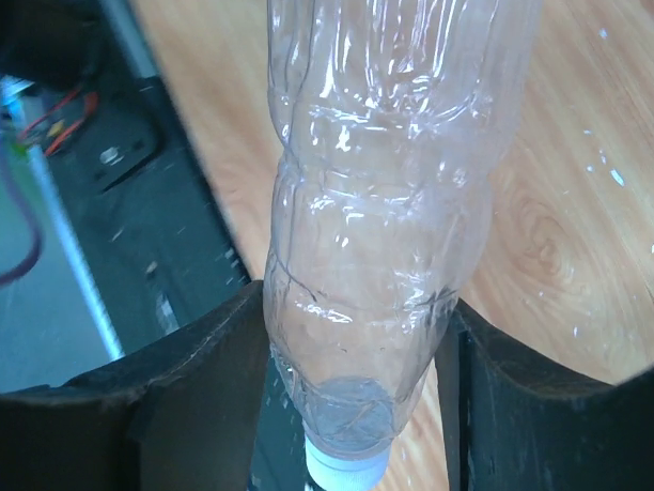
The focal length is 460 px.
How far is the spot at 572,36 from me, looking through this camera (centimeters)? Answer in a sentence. Judging by eye, the spot at 572,36 is 21.5 cm from the camera.
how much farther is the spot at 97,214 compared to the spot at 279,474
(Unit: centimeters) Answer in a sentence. The front-to-back separation from the spot at 279,474 back to the spot at 97,214 is 4.8 cm.
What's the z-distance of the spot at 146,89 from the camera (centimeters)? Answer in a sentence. Measured from the camera, the spot at 146,89 is 32.2 cm away.
